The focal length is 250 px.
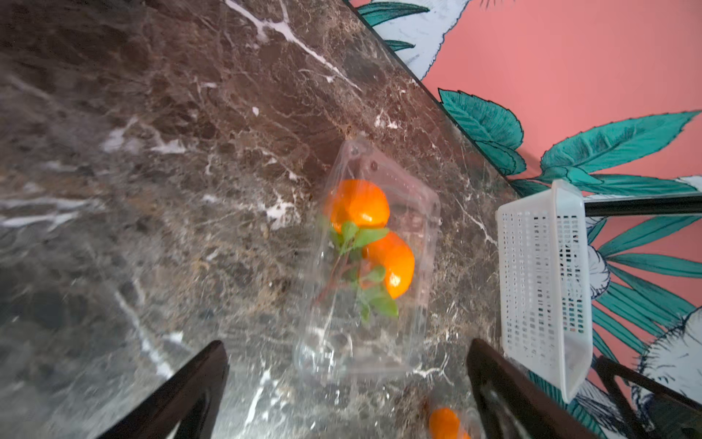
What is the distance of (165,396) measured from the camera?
67 mm

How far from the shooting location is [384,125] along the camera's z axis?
316 mm

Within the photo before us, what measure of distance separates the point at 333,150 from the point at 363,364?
22.3 centimetres

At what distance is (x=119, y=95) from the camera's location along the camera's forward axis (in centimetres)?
15.9

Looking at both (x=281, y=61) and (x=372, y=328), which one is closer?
(x=281, y=61)

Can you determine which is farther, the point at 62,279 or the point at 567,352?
the point at 567,352

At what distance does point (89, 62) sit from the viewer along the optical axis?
0.494 feet

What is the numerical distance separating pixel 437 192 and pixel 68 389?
408mm

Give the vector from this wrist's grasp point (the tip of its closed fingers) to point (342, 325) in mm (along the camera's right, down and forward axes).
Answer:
(-2, 61, 164)

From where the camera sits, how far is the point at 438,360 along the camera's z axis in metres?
0.363

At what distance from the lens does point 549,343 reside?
412mm

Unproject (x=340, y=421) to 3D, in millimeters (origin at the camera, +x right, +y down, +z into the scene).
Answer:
(-4, 200, 251)

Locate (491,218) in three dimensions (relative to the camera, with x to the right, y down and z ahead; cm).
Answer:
(29.9, 1.1, 50.1)

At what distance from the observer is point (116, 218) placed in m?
0.155

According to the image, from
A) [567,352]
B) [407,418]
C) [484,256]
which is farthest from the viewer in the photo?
[567,352]

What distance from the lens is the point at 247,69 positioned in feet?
0.691

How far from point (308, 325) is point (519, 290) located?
1.411 ft

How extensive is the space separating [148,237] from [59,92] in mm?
91

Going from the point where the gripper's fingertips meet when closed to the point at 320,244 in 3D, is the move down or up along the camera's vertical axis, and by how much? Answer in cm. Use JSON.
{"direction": "up", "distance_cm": 2.1}

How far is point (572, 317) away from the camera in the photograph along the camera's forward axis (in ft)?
1.867

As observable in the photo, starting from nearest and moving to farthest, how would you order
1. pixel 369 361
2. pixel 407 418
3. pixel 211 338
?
pixel 211 338 → pixel 369 361 → pixel 407 418

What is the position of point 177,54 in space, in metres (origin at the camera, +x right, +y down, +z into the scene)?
(-0.122, -0.108, 0.179)

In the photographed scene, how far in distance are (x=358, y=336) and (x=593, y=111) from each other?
0.498 meters

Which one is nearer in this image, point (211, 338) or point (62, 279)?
point (62, 279)

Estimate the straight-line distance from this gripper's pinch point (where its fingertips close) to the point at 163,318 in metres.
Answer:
0.144

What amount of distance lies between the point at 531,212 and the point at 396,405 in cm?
38.2

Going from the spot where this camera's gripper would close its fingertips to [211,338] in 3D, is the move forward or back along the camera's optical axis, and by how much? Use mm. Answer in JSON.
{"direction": "forward", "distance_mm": 89}
